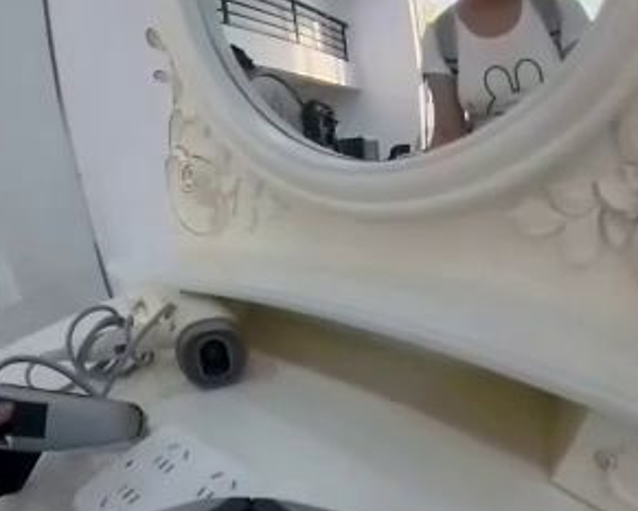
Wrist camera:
Query: Where in the image do you see the strip, and how far from the camera (in cm)? Don't guess: give N/A if it isn't shown.
Result: (152, 474), 15.5 centimeters
Query: Between the point at (503, 286) and the point at (137, 178), what's the distance (cm)?
Result: About 60.9 centimeters apart.
Query: What's the range from the camera to the point at (93, 356) (cm)?
Result: Looks like 27.9 centimeters.
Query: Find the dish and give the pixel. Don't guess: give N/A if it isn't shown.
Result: N/A
